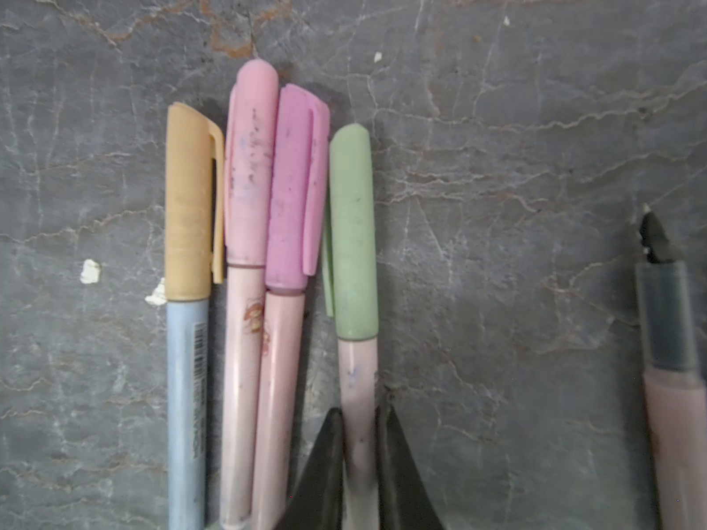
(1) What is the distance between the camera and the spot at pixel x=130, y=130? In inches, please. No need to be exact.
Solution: around 4 inches
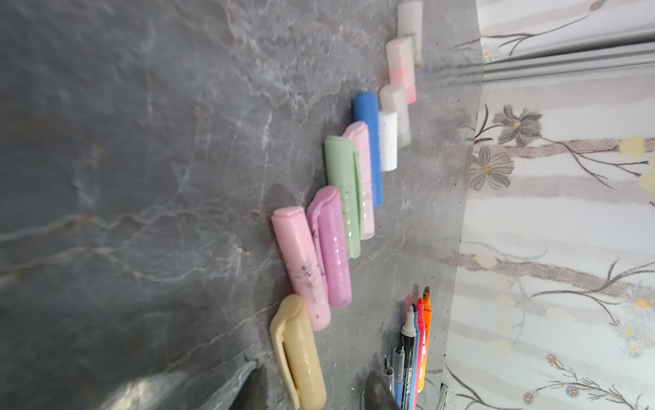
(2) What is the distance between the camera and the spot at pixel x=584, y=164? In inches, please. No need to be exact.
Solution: around 24 inches
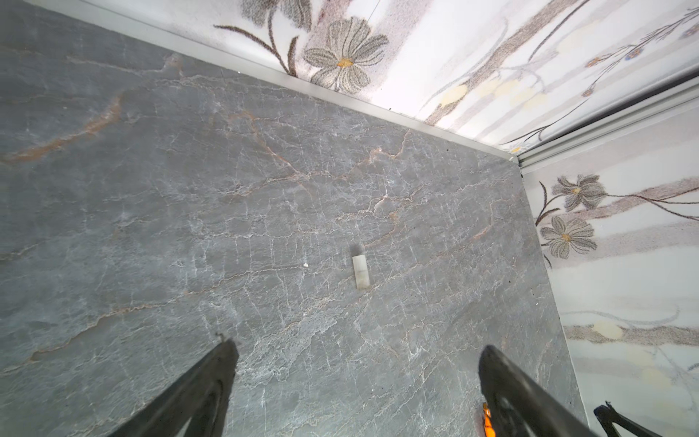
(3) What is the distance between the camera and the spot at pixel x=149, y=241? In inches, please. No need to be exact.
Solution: around 7 inches
